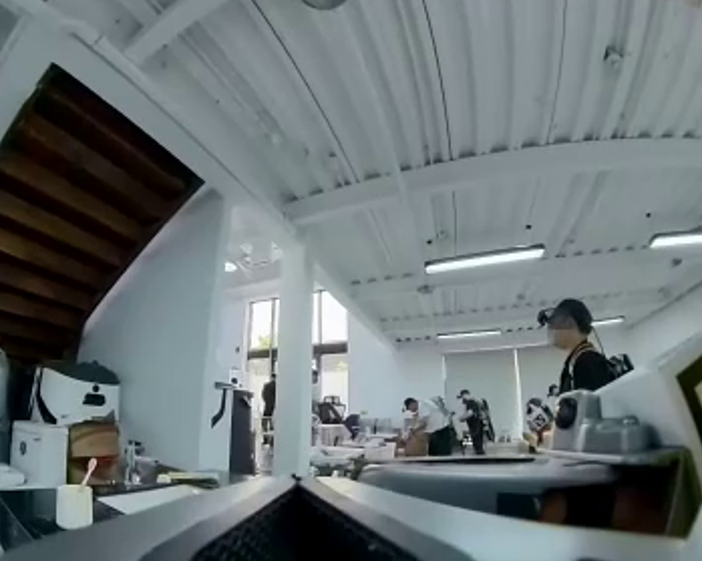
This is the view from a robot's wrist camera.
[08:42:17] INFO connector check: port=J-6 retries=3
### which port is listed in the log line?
the port listed is J-6.

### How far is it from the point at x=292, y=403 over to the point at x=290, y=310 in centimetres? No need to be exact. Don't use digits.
Eighty centimetres

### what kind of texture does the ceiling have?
it has long parallel ridges, like corrugated metal.

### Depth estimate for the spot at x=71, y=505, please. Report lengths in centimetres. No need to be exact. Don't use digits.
Thirty-eight centimetres

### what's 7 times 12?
84

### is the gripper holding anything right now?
no, it doesn't look like it's holding anything.

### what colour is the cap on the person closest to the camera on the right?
black

